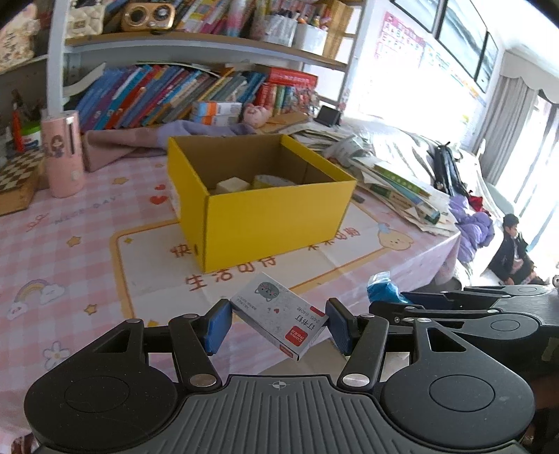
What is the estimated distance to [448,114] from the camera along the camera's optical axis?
1.87 metres

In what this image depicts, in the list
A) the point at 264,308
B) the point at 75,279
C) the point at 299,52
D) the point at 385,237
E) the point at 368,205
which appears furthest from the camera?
the point at 299,52

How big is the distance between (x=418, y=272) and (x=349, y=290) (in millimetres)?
287

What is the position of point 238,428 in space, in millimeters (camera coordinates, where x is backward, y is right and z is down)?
(-44, -9, 39)

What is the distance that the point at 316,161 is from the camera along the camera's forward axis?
1.481ft

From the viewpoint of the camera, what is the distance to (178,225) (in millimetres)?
403

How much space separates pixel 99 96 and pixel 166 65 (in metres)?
0.21

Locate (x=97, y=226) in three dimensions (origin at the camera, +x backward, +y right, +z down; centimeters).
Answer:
(-35.4, -30.3, -2.5)

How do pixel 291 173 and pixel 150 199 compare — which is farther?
pixel 291 173

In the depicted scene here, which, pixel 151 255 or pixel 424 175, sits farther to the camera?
pixel 424 175

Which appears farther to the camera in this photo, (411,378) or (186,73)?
(186,73)

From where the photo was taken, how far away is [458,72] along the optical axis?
1552 mm

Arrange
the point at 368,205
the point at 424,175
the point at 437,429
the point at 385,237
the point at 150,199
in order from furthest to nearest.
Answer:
the point at 424,175, the point at 368,205, the point at 385,237, the point at 150,199, the point at 437,429

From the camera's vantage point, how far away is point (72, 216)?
35.6 centimetres

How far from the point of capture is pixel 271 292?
15.3 centimetres

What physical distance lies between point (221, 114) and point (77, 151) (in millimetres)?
456

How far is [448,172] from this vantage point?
1.63 meters

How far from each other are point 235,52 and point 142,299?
3.044 ft

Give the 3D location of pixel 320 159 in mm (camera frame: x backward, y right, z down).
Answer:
(-442, 70, -144)

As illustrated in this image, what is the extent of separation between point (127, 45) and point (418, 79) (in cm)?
177.9

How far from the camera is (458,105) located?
187.3cm

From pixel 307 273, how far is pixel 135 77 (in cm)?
69.7

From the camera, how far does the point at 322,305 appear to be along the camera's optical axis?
0.34 m
